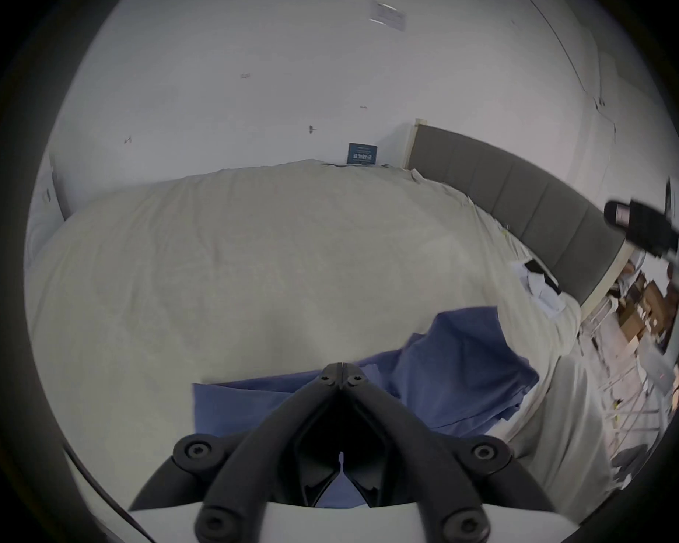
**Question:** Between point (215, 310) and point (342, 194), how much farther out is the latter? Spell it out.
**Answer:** Three hundred sixty-five millimetres.

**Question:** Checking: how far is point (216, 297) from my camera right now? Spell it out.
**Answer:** Two hundred eighty-seven millimetres.

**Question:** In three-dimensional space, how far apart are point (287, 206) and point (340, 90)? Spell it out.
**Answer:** Eight hundred four millimetres.

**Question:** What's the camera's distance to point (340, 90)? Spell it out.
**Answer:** Eight hundred two millimetres.

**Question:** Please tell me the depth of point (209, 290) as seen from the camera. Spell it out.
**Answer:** Two hundred ninety-two millimetres.

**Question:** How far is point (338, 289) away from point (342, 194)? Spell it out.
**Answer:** Four hundred two millimetres.

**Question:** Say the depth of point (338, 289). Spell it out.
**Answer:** Three hundred forty millimetres.

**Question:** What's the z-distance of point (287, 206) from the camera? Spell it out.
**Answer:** Five hundred thirty-one millimetres.

